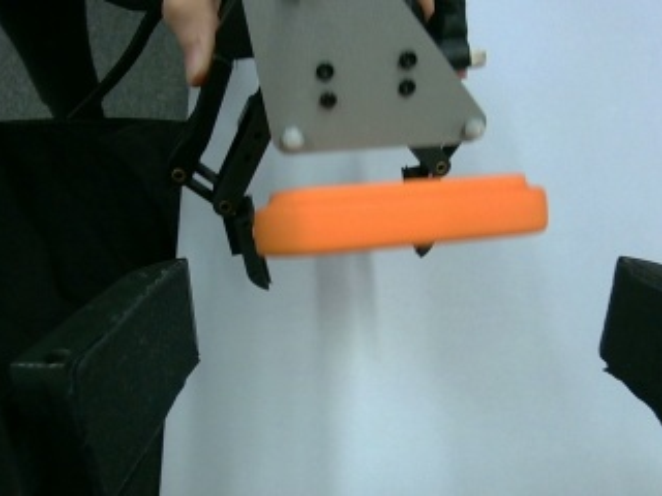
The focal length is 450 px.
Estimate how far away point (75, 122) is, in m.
0.432
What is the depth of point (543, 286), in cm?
30.6
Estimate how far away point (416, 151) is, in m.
0.200
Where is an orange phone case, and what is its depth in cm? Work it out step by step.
Pixel: (329, 220)
Endpoints: (397, 182), (402, 244)
Span in the image = √((402 − 397)² + (244 − 182)²) = 62 px
Actual span ≈ 1.5 cm
Distance = focal length × actual span / span in the image = 450 × 1.5 / 62 = 10.9 cm
